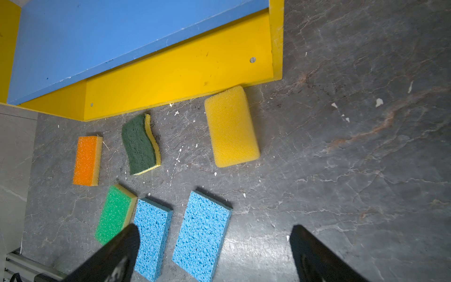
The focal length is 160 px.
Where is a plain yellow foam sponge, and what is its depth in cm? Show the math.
Position in the image: (232, 133)
Edge pixels: (221, 92), (238, 163)
Size in pixels = sqrt((238 - 221)^2 + (163 - 92)^2) = 73 px
Real size ≈ 11.2 cm
Distance from the camera = focal length * real size / size in pixels = 160 * 11.2 / 73 = 24.5 cm
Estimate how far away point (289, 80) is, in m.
0.25
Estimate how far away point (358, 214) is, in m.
0.20
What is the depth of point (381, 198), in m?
0.19
